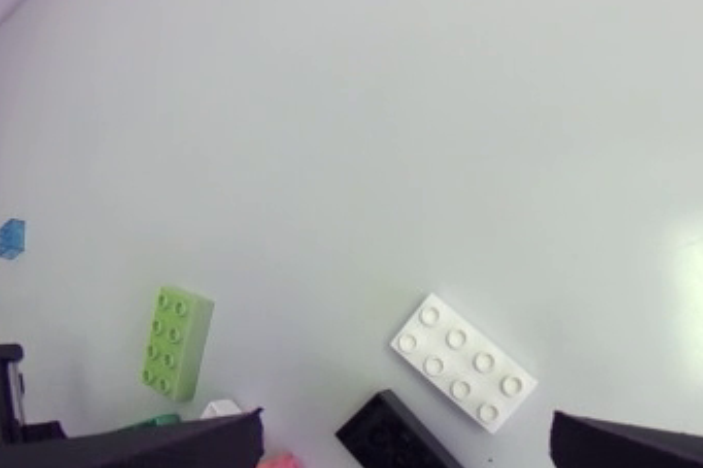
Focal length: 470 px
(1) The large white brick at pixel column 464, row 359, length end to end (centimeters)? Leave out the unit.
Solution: 6.3
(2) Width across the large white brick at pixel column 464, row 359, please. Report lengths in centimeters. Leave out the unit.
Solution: 3.1
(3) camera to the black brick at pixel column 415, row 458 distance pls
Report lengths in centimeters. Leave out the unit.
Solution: 20.7
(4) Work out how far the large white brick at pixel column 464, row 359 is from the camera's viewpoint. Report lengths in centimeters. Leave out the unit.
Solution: 20.7
